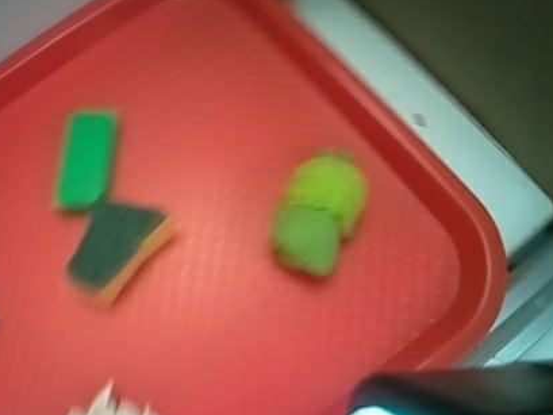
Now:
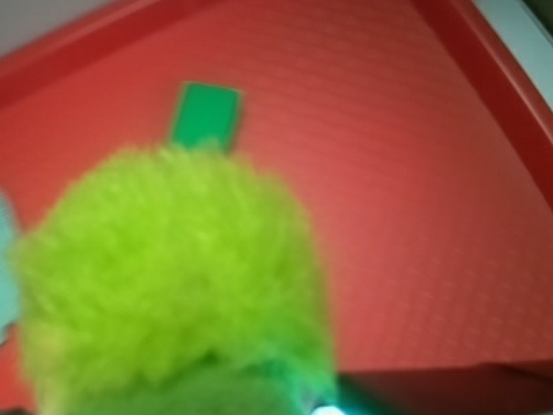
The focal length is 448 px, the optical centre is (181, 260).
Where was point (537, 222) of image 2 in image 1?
[375, 168]
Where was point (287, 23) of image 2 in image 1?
[148, 52]
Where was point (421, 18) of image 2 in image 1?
[254, 28]
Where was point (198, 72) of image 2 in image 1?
[82, 103]
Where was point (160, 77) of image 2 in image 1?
[52, 113]
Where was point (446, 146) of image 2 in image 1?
[290, 124]
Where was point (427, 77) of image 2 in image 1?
[266, 74]
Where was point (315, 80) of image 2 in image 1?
[177, 93]
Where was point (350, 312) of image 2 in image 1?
[236, 270]
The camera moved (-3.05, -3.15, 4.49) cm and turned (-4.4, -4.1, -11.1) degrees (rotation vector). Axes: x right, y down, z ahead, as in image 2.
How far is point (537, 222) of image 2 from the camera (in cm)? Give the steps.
In image 1: (375, 168)
Lens distortion: too large to triangulate
Estimated depth: about 21.2 cm
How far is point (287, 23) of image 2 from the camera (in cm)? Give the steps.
In image 1: (148, 52)
Lens distortion: too large to triangulate
Estimated depth: about 24.2 cm
